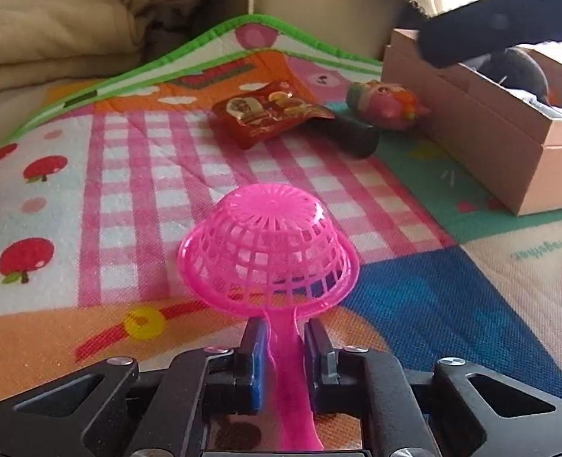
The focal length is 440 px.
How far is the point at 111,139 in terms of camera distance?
0.288 meters

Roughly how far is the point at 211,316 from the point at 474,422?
126 millimetres

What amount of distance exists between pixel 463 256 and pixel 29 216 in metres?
0.238

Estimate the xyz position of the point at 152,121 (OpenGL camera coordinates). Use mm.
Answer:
(-97, 81, -318)

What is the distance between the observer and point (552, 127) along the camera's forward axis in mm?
219

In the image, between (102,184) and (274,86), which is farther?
(274,86)

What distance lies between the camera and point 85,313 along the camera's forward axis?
170 millimetres

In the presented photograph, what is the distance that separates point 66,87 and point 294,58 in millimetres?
247

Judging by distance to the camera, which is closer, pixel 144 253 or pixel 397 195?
pixel 144 253

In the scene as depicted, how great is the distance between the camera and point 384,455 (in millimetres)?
62

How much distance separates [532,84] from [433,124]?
0.110 metres

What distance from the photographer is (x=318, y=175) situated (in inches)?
10.89

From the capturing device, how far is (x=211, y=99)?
0.366 meters

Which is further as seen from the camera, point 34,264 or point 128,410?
point 34,264

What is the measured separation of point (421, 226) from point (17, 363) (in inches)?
8.41

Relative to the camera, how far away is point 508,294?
0.662ft

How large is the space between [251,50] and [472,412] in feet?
1.468

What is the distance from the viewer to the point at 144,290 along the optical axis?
18.6 cm

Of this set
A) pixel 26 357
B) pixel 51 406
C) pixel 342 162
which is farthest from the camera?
pixel 342 162

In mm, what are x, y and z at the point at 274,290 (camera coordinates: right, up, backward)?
(-2, -21, -150)

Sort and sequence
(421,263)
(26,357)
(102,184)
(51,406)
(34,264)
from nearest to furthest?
(51,406)
(26,357)
(34,264)
(421,263)
(102,184)

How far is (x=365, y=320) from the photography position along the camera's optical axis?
18.5 centimetres

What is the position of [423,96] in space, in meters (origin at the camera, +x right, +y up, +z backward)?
(0.116, 0.107, -0.335)
